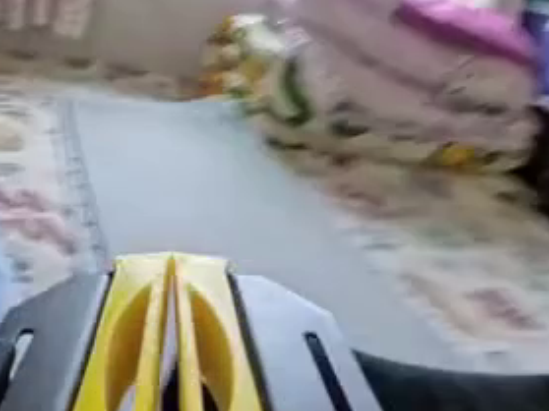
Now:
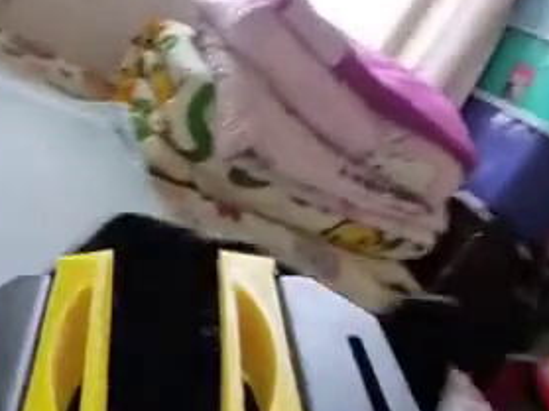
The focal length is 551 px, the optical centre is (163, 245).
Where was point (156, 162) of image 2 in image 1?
[268, 133]
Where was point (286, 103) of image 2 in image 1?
[363, 56]
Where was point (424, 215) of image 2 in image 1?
[513, 124]
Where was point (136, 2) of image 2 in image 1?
[203, 8]
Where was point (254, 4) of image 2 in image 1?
out of view
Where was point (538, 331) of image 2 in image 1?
out of view
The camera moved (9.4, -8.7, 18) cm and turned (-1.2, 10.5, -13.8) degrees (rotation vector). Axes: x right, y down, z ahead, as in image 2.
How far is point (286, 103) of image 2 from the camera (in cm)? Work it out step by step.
Match in image 1: (363, 56)
Lens distortion: too large to triangulate
Estimated depth ≈ 122.9 cm
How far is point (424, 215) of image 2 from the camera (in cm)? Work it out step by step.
Match in image 1: (513, 124)
Lens distortion: too large to triangulate
Estimated depth ≈ 143.0 cm
